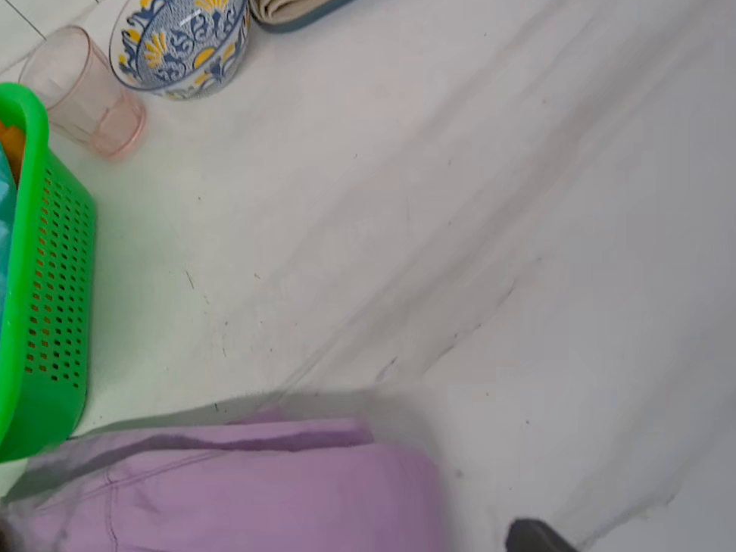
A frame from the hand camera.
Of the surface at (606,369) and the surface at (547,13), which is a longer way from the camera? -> Looks like the surface at (547,13).
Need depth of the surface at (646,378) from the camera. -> It's roughly 25.9 centimetres from the lens.
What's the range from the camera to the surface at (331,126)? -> 34.7 centimetres, roughly.
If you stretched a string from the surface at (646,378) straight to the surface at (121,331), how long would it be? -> I'd say 30.8 centimetres.
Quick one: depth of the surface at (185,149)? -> The depth is 37.8 centimetres.
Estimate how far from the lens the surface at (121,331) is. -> It's about 34.0 centimetres away.
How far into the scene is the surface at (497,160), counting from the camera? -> Estimated at 31.0 centimetres.
